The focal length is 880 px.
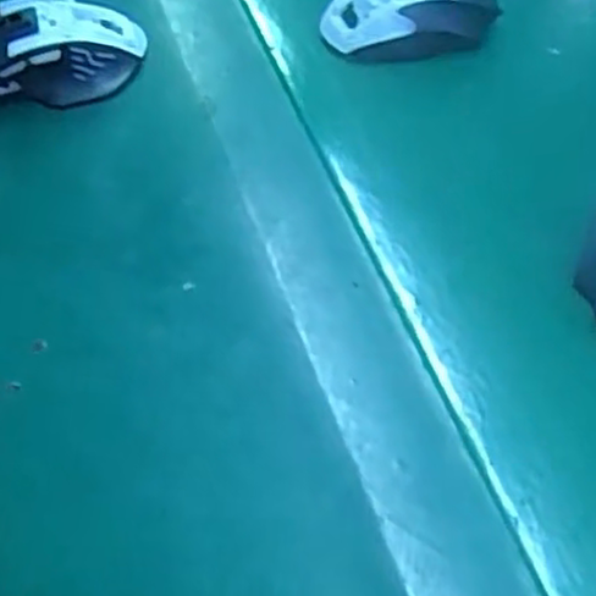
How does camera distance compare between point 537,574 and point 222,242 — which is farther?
point 222,242

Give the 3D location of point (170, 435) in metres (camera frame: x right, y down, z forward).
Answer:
(-0.057, 0.061, 0.400)

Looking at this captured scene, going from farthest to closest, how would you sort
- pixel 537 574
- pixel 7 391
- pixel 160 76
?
1. pixel 160 76
2. pixel 7 391
3. pixel 537 574

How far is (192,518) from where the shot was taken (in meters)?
0.38

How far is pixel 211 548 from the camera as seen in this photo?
1.220 ft

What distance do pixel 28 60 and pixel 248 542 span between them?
0.30m

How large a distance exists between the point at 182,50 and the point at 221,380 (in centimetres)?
23.2

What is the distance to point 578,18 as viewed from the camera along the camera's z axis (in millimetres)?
731

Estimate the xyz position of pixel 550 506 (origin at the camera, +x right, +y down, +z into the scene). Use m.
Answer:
(0.110, 0.090, 0.384)

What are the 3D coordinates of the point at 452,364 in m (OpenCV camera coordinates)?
(0.075, 0.032, 0.424)

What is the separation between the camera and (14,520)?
14.75 inches

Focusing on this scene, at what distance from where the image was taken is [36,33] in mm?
496

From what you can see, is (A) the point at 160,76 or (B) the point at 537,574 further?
(A) the point at 160,76

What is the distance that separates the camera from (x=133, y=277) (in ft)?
1.45

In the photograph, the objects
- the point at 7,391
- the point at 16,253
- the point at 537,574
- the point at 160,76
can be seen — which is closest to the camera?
the point at 537,574

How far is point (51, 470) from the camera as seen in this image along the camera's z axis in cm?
39.0

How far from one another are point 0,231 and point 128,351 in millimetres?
103

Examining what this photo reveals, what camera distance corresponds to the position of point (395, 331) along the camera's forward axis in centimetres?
42.3

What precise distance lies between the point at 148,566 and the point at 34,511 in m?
0.05

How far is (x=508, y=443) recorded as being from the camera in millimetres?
402

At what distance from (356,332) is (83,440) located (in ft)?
0.44

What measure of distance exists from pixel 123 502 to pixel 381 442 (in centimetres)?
11.4

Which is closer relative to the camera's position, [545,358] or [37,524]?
[37,524]
